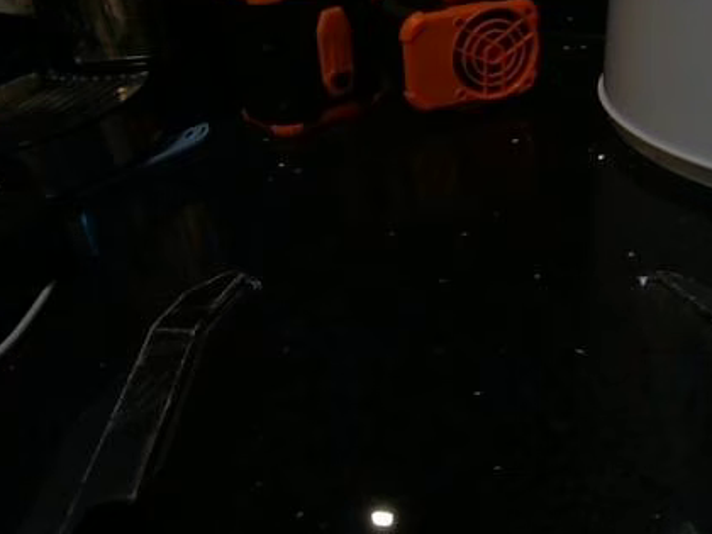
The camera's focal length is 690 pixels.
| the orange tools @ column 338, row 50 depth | 38.8 cm |
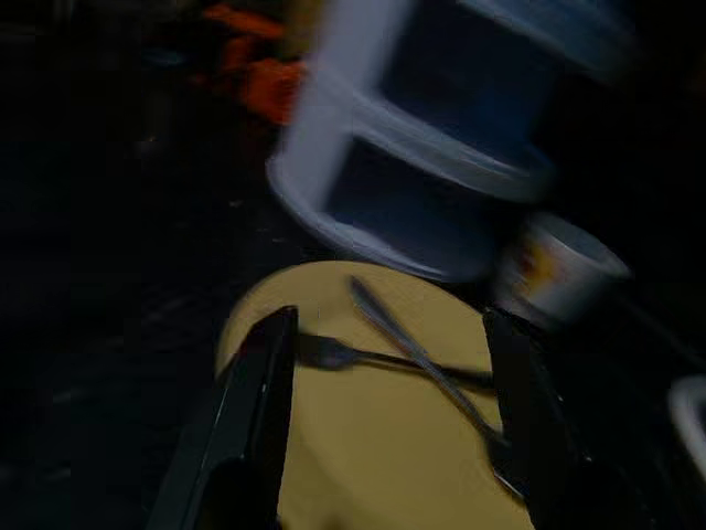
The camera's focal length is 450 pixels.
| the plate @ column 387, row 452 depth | 21.6 cm |
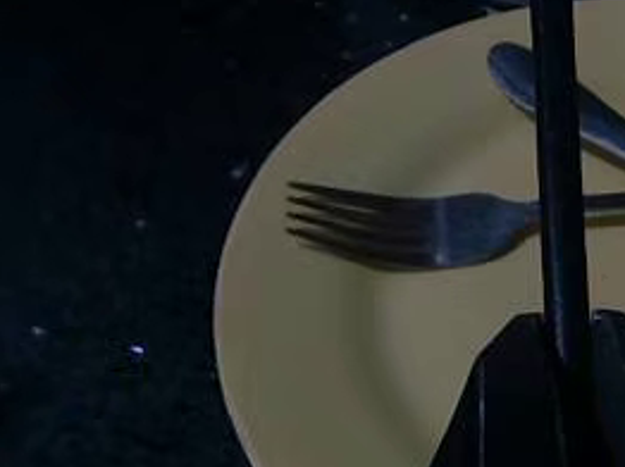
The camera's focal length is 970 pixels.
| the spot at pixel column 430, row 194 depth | 25.9 cm |
